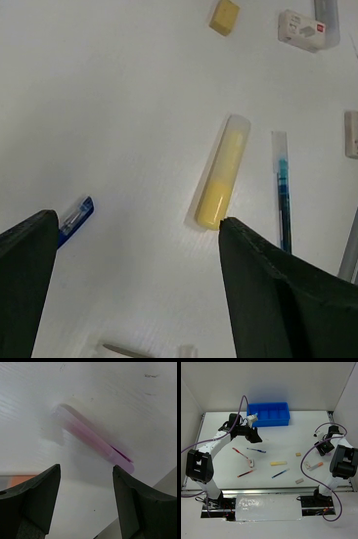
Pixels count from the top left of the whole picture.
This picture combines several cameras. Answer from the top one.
For the pale yellow bar at (223, 172), what's the left/right correction for the gripper? (in centimeters) Just the number. Use signs: + is right.
Answer: 7
How far should the end effector advance along its axis to be level with the boxed eraser at (303, 29)? (in centimeters) Just the number.
Answer: 32
From the tips of the fingers, how far is it to the white eraser at (354, 133)? (in centimeters) Just the number.
Answer: 38
Give the horizontal offset in the image from the fingertips to the boxed eraser at (303, 29). (in centimeters) Just the number. Use signs: + is right.
Answer: 17
Tell me how far the end effector's fingertips are from the beige eraser at (224, 15). (in centimeters) Just the number.
Answer: 32
The blue pen at (74, 220) — how far ahead of the fingertips along the approach axis? (in centimeters) Just the number.
Answer: 9
How far is the blue pen at (74, 220) displaced sideways from the gripper fingers? (in centimeters) Just the number. Positive means right.
Answer: -6
What's the along-axis gap between the gripper tips and the pale yellow bar at (223, 172)? (in centimeters) Just the number.
Answer: 15
